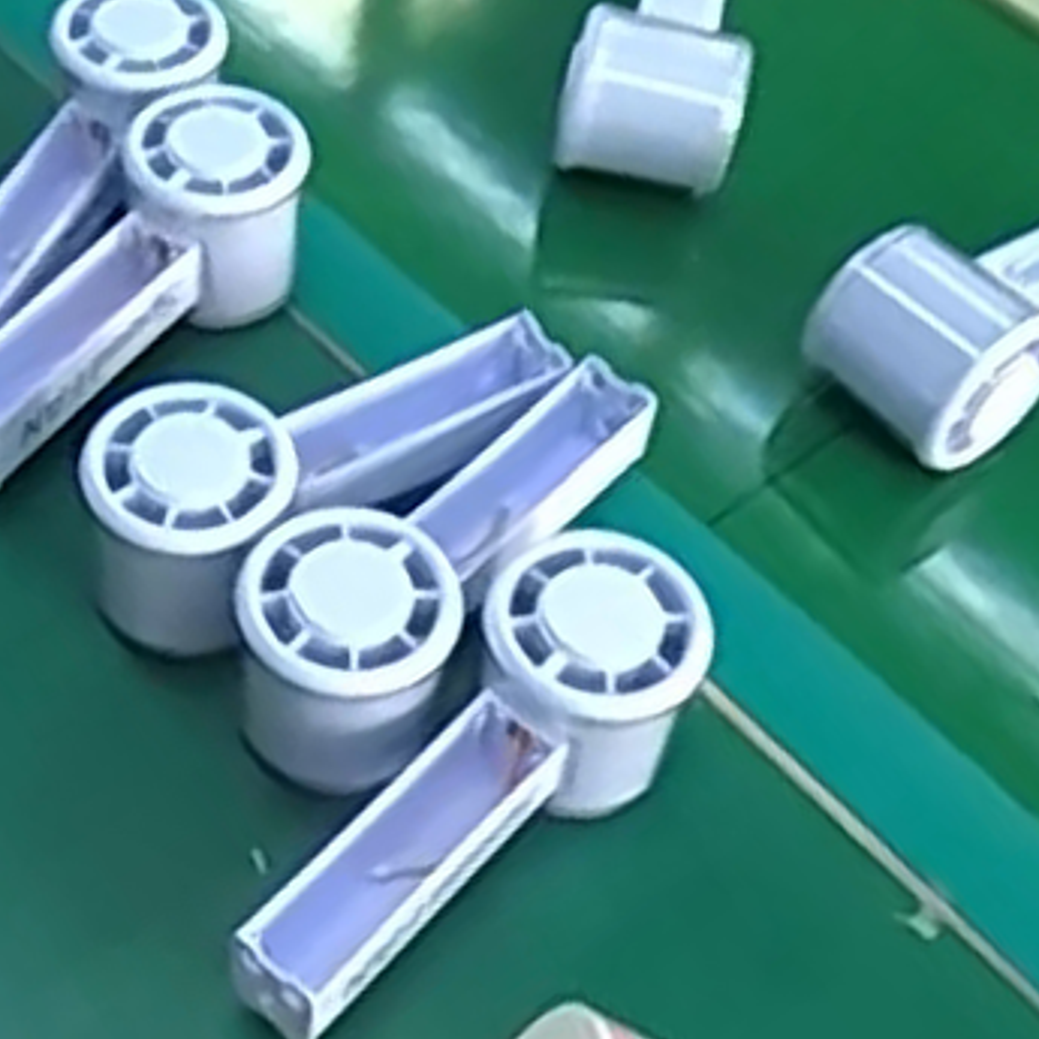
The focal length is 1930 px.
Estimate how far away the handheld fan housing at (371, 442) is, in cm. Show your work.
Endpoints: (123, 638), (527, 314)
Real size ≈ 15.0 cm
Size in pixels = sqrt((527 - 123)^2 + (638 - 314)^2) = 518 px
Depth = focal length * real size / size in pixels = 1930 * 15.0 / 518 = 55.9 cm
